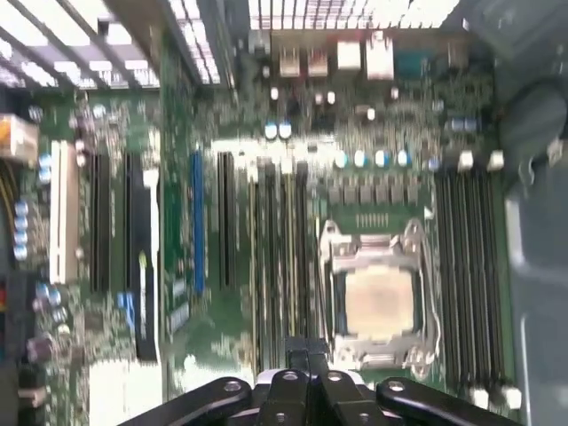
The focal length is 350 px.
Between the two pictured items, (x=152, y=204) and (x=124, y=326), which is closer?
(x=152, y=204)

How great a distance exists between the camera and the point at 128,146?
0.232 m

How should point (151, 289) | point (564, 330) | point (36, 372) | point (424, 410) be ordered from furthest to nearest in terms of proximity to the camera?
point (36, 372) > point (564, 330) > point (151, 289) > point (424, 410)

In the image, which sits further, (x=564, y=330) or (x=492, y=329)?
(x=492, y=329)

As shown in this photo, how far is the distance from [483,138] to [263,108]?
0.152 meters

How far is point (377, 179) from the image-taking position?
0.234 meters

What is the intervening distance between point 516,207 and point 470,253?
0.144 ft

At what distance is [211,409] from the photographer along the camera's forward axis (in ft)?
0.321

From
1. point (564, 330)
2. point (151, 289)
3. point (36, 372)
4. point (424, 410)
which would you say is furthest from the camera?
point (36, 372)

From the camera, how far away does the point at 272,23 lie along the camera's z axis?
198 millimetres

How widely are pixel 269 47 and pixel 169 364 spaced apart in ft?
0.686

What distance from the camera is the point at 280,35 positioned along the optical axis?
207mm

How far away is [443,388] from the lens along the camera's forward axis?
225mm

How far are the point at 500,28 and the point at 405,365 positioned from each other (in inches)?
7.86

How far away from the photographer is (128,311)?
21.0cm

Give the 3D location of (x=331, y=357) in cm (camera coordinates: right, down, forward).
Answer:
(3.1, 8.7, 21.9)

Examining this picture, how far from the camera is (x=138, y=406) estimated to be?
0.210 meters

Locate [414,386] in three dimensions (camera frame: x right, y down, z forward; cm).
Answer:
(4.1, 5.3, 11.0)

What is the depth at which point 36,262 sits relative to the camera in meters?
0.220

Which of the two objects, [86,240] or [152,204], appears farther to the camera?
[86,240]

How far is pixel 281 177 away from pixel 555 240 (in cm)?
16.5

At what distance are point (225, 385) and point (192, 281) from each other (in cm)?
10.8

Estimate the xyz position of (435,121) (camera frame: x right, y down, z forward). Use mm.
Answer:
(105, -66, 239)
